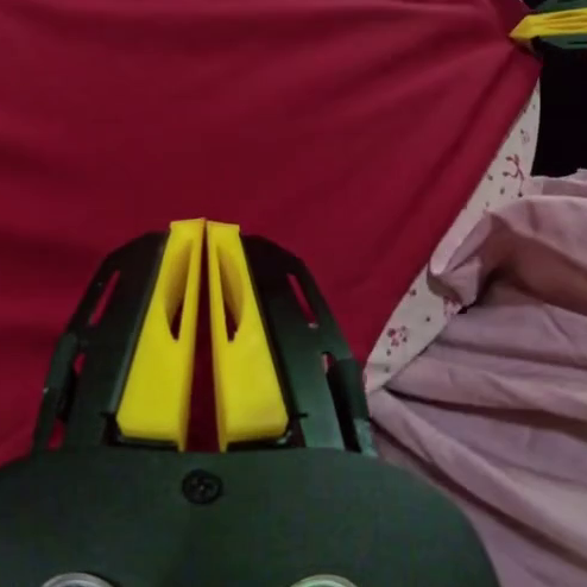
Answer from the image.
Prompt: Please compare the surface at column 417, row 227 and the surface at column 120, row 79 and say which is nearer to the camera.
Response: the surface at column 120, row 79

Prompt: depth of the maroon t-shirt located at column 155, row 54
Response: ~13.9 cm

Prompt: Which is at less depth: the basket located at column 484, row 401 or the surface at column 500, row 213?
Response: not found

